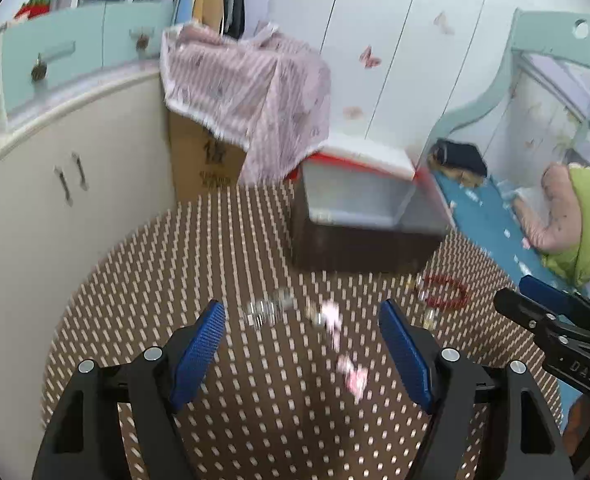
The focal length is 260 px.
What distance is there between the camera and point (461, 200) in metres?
1.058

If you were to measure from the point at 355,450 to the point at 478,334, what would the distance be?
0.185 meters

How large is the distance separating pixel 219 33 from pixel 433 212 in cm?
126.3

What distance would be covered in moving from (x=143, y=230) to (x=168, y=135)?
0.872m

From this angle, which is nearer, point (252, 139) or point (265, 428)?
point (265, 428)

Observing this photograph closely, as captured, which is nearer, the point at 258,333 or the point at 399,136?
the point at 258,333

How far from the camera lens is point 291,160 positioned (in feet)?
3.472

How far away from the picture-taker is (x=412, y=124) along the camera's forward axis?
1338mm

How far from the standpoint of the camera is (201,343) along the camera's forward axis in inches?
3.40

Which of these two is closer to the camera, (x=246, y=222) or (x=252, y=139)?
(x=246, y=222)

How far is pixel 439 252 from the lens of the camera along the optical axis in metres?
0.302

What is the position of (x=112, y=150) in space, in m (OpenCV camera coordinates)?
(-0.593, -0.286, 0.633)

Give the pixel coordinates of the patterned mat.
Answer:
[237,436]

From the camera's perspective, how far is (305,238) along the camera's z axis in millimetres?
214

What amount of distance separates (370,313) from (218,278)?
0.143 m

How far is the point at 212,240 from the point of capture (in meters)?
0.256

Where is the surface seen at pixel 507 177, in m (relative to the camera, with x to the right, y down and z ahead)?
(1.529, -0.447, 1.327)

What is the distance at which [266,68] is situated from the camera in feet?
2.141
